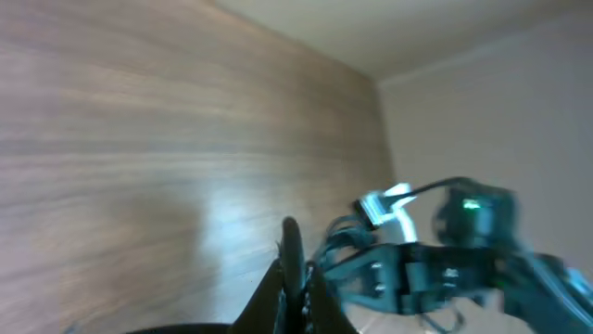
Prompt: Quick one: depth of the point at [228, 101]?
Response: It's 44.2 centimetres away.

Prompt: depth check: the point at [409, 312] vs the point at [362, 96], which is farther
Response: Probably the point at [362, 96].

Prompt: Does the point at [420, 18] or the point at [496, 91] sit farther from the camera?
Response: The point at [496, 91] is the more distant one.

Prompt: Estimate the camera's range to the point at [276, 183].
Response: Roughly 49.3 centimetres from the viewpoint.

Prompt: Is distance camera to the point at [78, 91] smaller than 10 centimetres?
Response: no

